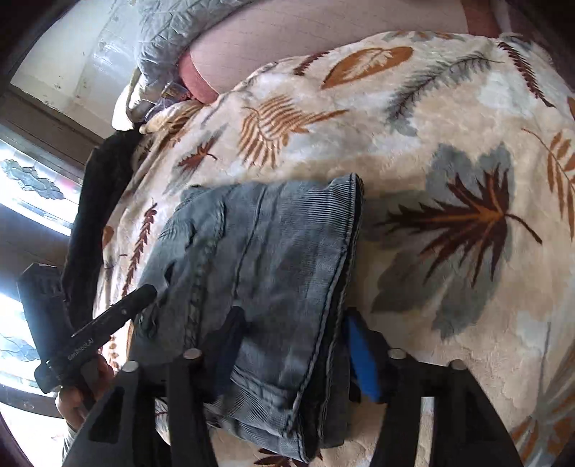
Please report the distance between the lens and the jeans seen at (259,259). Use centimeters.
around 15.5 cm
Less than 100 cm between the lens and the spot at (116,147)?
yes
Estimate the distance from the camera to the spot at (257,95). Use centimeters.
around 30.1 cm
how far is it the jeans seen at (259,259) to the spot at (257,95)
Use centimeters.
around 30.9 cm
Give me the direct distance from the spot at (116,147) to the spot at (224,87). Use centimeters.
around 45.8 cm
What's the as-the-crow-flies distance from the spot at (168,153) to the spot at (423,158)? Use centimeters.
around 51.2 cm
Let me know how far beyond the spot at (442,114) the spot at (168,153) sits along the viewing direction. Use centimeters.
around 28.6 cm
